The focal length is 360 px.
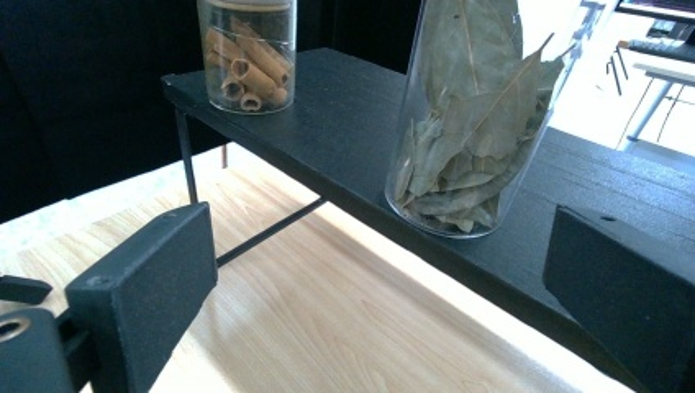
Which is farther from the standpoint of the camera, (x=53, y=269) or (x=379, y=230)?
(x=53, y=269)

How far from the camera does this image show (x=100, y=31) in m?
0.978

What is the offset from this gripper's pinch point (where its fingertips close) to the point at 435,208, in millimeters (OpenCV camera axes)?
(33, -3, 57)

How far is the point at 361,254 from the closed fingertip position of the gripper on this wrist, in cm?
34.7

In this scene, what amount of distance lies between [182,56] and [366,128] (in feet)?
3.798

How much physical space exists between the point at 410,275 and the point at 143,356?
39.2 cm

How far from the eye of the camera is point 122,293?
0.058m

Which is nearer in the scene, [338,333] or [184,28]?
[338,333]

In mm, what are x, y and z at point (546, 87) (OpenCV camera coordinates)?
(81, -44, 142)

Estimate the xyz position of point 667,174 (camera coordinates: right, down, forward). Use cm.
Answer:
(22.5, -1.6, 24.7)

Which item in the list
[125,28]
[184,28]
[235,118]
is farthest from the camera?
[184,28]

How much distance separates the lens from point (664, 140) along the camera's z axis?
149.5cm

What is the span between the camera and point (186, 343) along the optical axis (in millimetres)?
337

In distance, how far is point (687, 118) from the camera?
59.82 inches

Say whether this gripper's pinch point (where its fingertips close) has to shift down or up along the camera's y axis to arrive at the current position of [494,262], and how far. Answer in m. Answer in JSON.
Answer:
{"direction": "down", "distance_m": 0.021}

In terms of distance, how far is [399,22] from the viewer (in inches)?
58.46

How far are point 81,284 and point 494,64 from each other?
5.82 inches

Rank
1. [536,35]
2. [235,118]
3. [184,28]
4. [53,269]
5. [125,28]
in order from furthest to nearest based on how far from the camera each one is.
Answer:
1. [184,28]
2. [125,28]
3. [53,269]
4. [235,118]
5. [536,35]

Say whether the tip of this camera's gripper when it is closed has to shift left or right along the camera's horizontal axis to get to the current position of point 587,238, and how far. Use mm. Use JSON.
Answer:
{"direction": "right", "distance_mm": 46}

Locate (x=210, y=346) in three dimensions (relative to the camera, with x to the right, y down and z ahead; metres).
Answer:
(-0.128, 0.142, 0.337)

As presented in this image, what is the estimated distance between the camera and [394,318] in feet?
1.253

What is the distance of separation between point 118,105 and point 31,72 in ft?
0.711

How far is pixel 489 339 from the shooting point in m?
0.373

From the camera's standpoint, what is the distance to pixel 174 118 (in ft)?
4.091

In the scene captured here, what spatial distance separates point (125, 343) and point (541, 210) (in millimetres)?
200

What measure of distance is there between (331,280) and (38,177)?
1061 millimetres

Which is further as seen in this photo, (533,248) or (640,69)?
(640,69)
